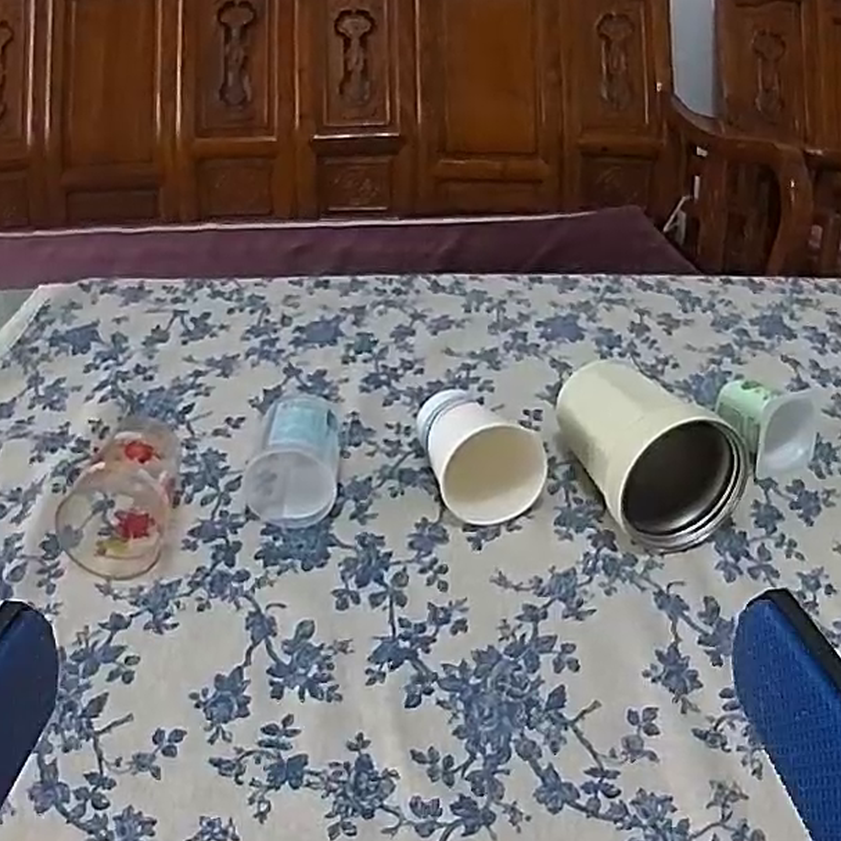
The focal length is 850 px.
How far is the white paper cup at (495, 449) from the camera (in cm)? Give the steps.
Real size ≈ 7.2 cm
Opposite edges: (433, 472), (540, 433)
Size in pixels = √((540 − 433)² + (472 − 433)²) = 114 px
Depth = focal length × real size ÷ size in pixels = 850 × 7.2 ÷ 114 = 53.7 cm
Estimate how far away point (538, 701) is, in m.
0.403
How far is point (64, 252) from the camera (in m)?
1.394
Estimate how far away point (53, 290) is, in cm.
90.3
